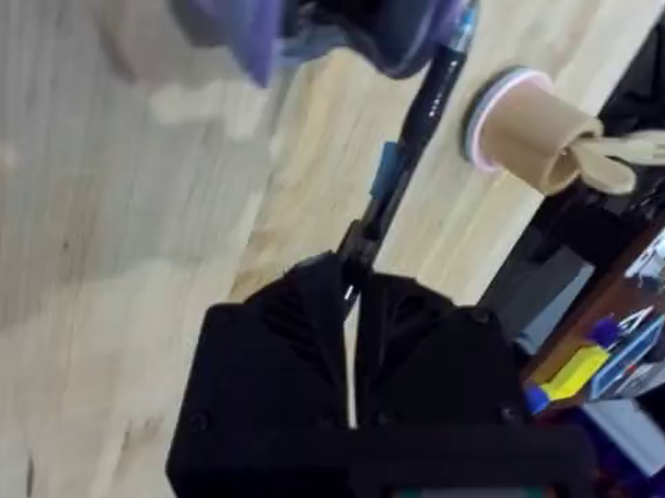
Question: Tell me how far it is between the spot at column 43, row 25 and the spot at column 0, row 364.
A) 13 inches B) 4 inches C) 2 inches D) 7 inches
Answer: D) 7 inches

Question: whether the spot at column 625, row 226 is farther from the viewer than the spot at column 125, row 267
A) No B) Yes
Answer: B) Yes

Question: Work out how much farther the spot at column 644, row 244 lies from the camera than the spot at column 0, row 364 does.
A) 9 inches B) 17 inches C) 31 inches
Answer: C) 31 inches

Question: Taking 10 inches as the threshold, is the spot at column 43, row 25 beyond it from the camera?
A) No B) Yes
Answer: A) No

